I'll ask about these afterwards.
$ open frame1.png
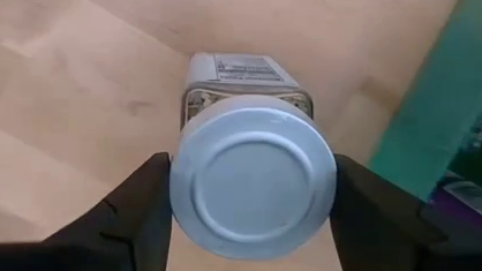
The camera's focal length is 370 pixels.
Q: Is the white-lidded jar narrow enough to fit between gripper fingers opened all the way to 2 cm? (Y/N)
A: N
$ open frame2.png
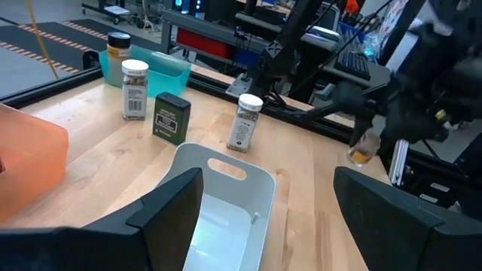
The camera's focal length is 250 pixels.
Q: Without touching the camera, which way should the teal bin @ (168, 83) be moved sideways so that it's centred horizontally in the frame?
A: right
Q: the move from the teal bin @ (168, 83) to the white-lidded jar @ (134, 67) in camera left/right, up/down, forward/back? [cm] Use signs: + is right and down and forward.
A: -2.2, -0.2, -12.2
